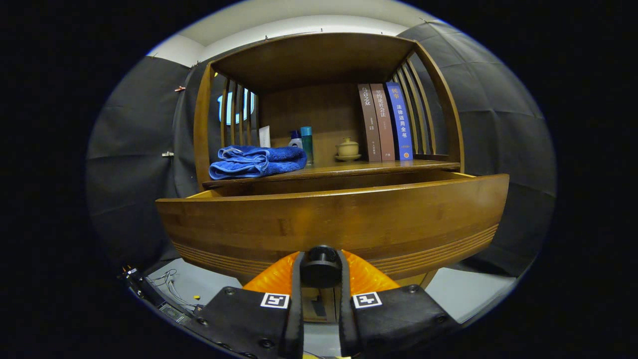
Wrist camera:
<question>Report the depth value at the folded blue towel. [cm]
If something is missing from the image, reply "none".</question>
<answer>27.9</answer>
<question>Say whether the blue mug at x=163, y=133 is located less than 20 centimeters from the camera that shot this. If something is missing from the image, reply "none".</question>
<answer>none</answer>
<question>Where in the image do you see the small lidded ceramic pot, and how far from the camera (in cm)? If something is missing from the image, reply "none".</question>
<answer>x=348, y=148, 48.9 centimeters</answer>
